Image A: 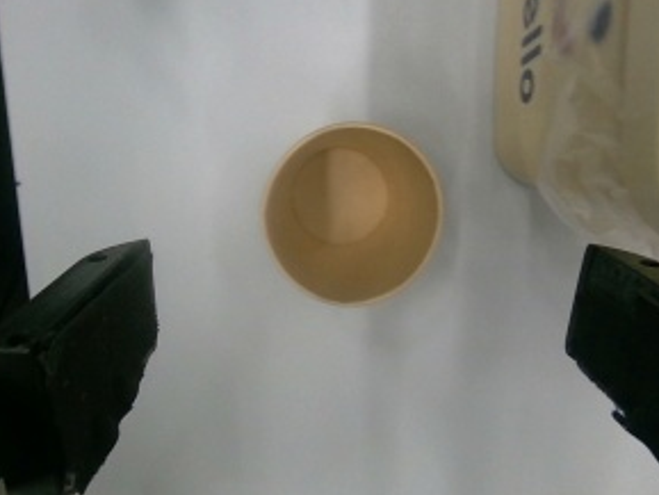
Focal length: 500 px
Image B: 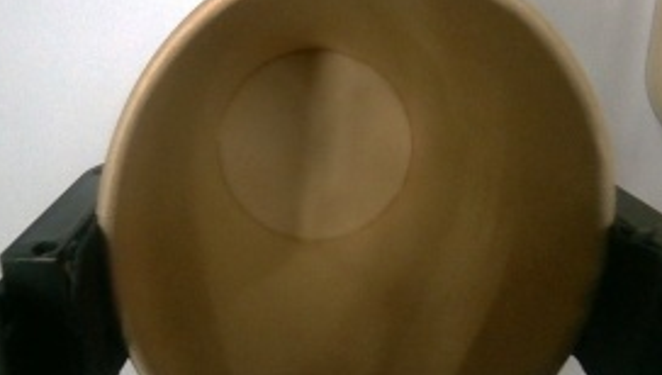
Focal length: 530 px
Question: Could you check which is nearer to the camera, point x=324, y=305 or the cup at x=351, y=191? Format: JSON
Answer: {"value": "point x=324, y=305"}

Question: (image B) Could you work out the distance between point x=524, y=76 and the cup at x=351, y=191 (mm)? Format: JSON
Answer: {"value_mm": 82}

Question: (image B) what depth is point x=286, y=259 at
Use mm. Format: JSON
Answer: {"value_mm": 131}

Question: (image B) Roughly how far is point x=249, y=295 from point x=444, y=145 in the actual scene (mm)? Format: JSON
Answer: {"value_mm": 49}

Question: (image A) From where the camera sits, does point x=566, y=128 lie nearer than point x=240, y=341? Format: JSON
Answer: {"value": true}

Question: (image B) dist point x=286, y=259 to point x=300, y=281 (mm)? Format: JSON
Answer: {"value_mm": 12}

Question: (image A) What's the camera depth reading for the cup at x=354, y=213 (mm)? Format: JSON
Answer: {"value_mm": 279}

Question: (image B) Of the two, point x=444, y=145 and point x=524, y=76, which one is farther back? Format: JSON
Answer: {"value": "point x=444, y=145"}

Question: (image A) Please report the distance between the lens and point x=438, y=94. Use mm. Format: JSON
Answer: {"value_mm": 270}

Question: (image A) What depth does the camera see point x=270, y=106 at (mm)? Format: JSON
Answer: {"value_mm": 268}

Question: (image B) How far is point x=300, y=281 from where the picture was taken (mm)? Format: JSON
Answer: {"value_mm": 120}

